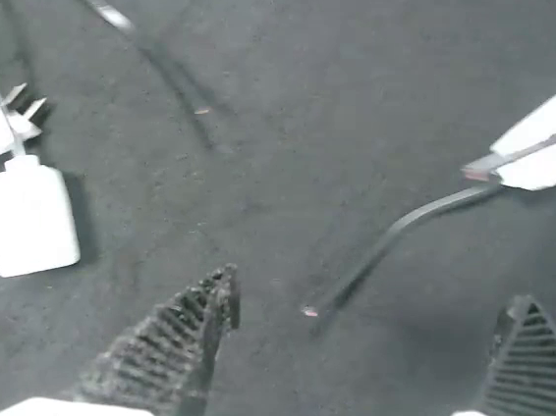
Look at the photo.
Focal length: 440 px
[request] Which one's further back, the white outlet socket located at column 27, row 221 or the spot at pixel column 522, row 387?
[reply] white outlet socket located at column 27, row 221
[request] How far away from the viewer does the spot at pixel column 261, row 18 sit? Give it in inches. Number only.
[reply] 9
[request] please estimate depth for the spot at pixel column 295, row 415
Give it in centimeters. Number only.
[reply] 22
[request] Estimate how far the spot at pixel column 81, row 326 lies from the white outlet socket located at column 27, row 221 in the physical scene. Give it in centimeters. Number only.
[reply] 6
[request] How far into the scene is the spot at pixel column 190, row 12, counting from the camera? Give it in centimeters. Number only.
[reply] 24
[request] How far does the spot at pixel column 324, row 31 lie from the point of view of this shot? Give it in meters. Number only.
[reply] 0.24
